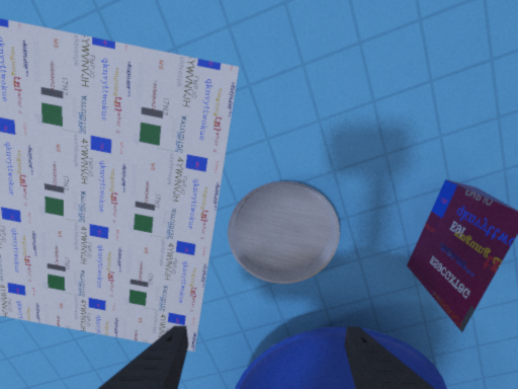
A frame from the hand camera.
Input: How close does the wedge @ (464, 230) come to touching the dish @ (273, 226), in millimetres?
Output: 54
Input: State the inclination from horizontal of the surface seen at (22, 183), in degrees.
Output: 0
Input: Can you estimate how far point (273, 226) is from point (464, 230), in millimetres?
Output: 107
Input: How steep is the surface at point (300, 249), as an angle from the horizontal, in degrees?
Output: 0
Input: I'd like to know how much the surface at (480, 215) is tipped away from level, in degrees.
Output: 90
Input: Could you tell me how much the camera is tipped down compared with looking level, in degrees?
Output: 72
